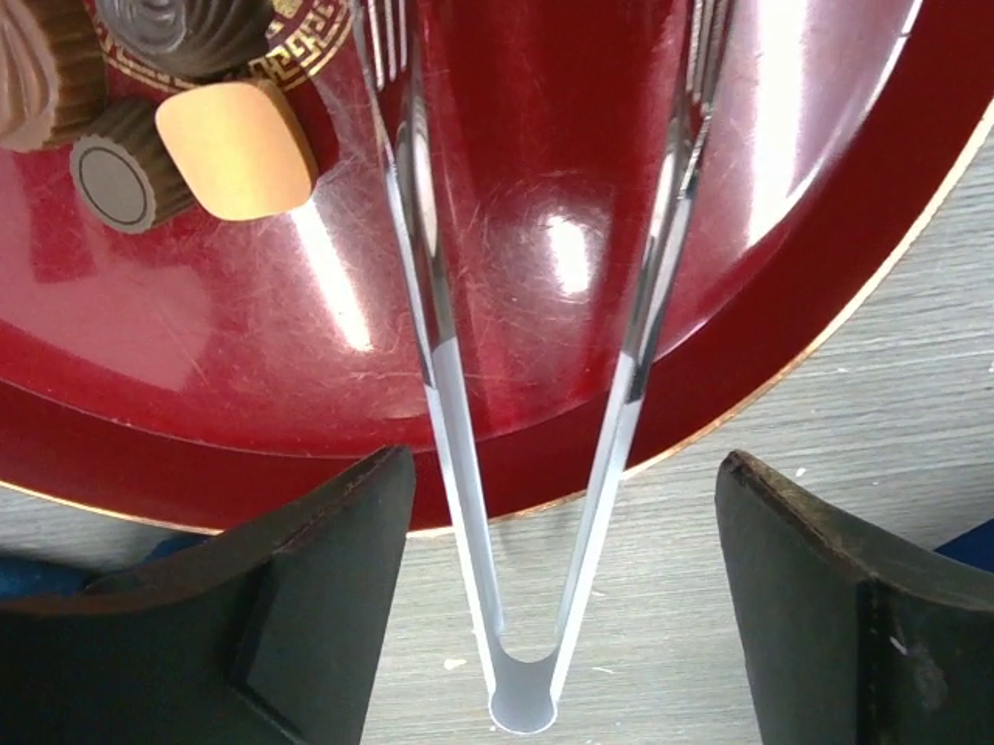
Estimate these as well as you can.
Moving sideways at a steady speed, the red tray at (171,368) would exit the picture quickest by heading which way, right or left?
Answer:
left
Scanning sideways across the image, starting from which edge, left or right, would the chocolate at (129,185) turn up sooner?
Answer:
left
